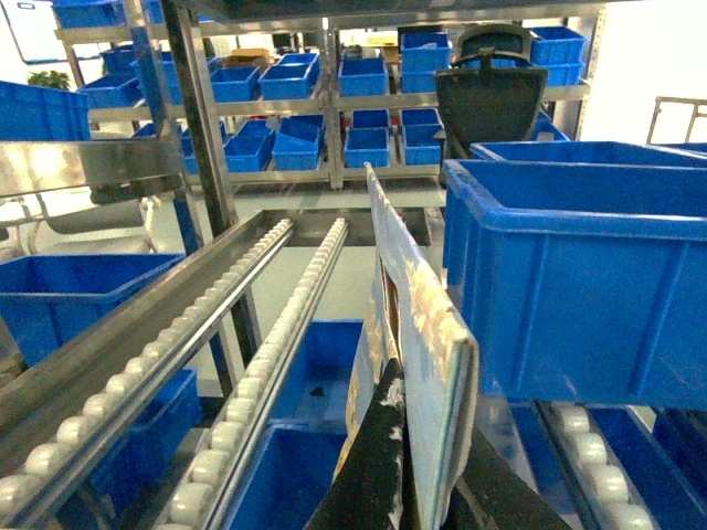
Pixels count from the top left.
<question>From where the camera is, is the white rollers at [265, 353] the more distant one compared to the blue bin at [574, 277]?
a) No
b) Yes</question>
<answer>b)</answer>
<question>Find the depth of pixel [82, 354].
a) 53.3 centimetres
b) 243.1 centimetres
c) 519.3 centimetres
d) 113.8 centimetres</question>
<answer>a)</answer>
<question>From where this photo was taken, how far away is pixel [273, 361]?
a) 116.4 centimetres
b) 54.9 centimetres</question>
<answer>b)</answer>
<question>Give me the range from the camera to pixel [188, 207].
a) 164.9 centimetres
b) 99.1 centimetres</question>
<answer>b)</answer>
